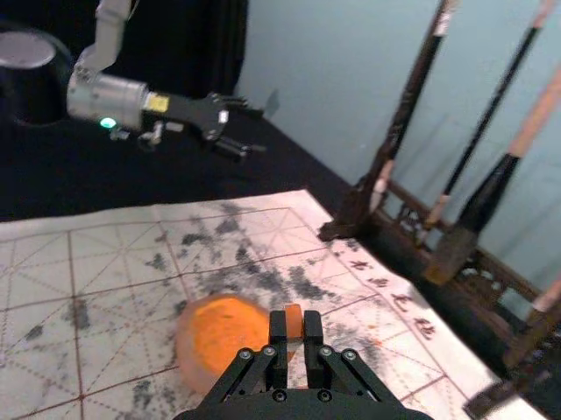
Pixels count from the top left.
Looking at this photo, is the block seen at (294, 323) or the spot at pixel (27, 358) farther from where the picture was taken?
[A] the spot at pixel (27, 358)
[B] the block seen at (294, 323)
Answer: A
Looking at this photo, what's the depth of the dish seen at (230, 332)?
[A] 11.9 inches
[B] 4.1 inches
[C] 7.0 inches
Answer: A
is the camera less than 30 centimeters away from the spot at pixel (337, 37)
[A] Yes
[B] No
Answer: B
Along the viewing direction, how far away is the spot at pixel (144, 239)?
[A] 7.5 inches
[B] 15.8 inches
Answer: B
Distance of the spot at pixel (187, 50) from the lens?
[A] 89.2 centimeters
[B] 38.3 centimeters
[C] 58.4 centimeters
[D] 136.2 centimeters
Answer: A
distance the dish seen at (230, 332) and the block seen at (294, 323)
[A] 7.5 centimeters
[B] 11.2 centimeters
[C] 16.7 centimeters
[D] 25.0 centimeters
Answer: C
